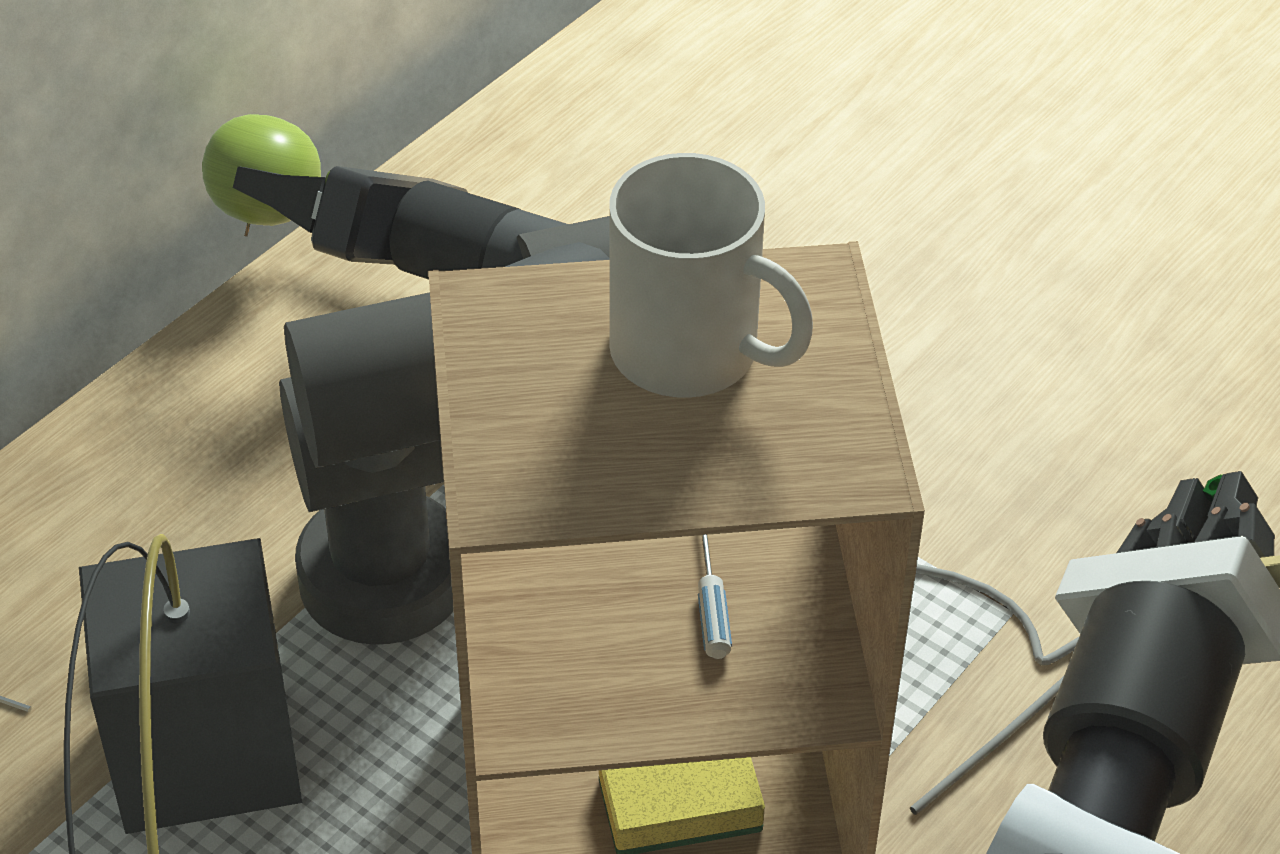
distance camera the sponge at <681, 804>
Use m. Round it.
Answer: 1.5
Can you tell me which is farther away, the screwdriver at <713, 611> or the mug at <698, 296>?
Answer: screwdriver
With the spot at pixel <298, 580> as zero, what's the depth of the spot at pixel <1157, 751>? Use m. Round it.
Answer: -0.5
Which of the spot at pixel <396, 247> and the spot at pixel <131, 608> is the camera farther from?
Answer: spot at pixel <396, 247>
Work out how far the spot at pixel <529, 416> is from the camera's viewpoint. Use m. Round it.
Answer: 1.2
